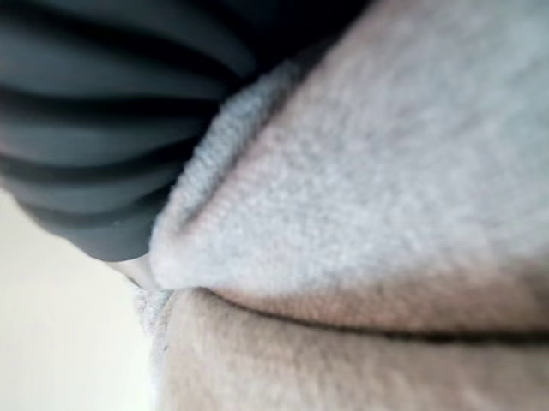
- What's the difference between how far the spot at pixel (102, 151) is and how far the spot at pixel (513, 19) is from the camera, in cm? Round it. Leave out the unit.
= 4
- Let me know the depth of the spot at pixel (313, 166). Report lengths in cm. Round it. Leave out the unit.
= 5
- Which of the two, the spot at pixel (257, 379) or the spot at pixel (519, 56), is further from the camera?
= spot at pixel (257, 379)
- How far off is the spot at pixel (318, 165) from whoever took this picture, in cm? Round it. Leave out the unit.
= 5
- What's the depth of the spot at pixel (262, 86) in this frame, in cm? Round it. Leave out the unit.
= 6
